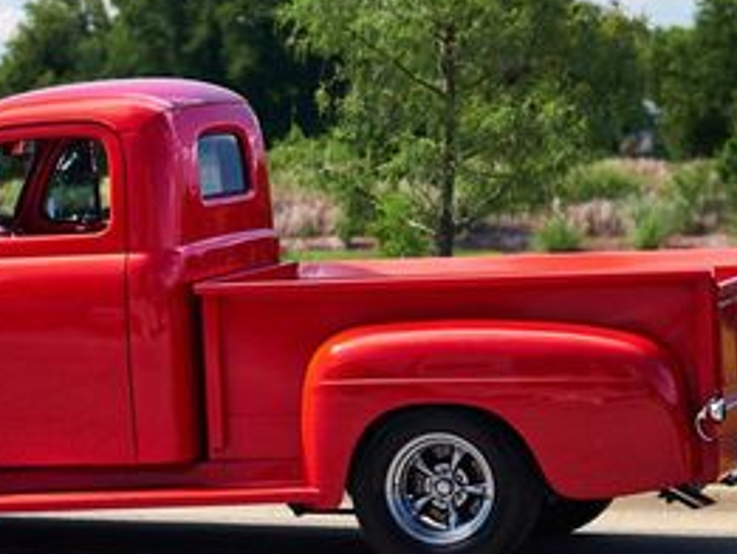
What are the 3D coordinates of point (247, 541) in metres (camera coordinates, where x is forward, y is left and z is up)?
(12.02, 0.54, -1.18)

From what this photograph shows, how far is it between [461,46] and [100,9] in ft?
178

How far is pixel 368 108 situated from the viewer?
25725mm

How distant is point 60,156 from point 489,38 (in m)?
14.1

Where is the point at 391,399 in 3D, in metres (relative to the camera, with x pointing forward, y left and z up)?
(10.58, -0.09, -0.48)

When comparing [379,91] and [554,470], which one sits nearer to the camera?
[554,470]

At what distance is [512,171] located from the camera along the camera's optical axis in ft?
84.1

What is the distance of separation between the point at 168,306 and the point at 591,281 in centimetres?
177

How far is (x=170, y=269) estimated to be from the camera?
36.6 ft

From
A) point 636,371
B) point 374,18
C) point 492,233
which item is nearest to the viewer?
point 636,371

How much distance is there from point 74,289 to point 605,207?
30.3 meters

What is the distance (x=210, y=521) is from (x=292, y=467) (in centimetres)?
178

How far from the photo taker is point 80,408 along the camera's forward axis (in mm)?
11193

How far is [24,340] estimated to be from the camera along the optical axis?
443 inches

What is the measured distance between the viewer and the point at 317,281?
36.1 ft

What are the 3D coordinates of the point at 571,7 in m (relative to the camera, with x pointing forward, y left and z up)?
(27.09, -2.01, 2.67)

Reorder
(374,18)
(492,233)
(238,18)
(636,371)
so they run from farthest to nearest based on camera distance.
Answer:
(238,18) > (492,233) > (374,18) > (636,371)

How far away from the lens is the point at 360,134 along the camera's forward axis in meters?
26.2

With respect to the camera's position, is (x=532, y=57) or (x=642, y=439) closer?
(x=642, y=439)

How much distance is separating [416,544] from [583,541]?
1.34 meters

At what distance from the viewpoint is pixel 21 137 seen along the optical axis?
1150 centimetres

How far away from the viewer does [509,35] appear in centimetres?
2530
